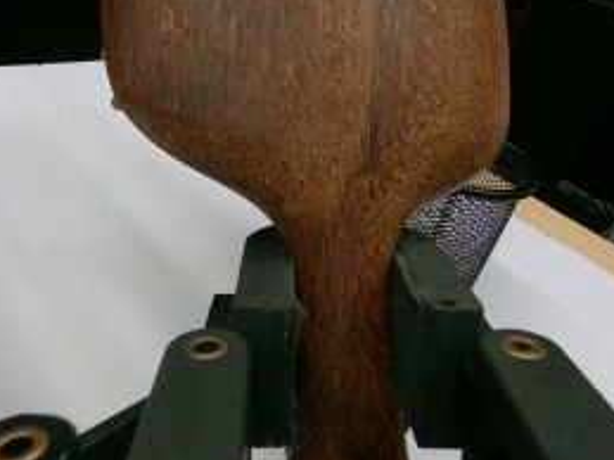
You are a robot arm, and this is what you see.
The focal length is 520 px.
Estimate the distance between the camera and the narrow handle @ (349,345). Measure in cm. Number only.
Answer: 8.3
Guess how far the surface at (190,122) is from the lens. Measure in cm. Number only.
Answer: 8.3
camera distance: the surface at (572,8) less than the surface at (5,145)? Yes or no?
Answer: no
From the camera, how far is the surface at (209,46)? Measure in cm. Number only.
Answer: 8.1
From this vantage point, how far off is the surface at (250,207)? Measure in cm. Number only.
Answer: 35.9
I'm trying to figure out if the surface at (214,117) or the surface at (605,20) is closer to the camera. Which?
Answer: surface at (214,117)
